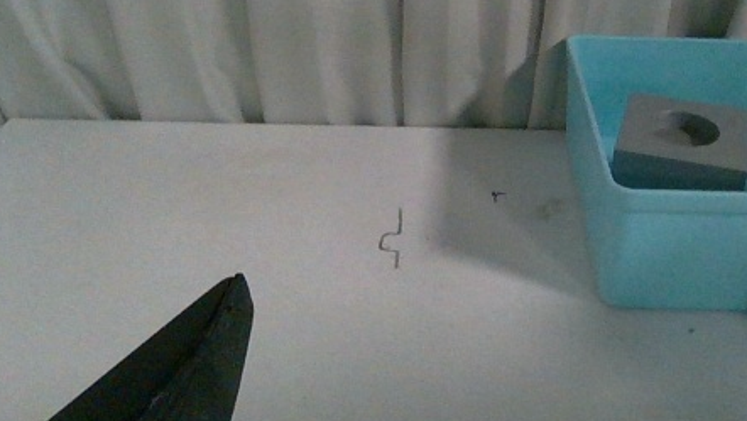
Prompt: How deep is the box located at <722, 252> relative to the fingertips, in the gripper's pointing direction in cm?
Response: 25.2cm

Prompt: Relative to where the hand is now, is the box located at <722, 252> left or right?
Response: right

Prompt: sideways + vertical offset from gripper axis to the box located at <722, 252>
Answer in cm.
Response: right by 16.1cm, then down by 20.1cm

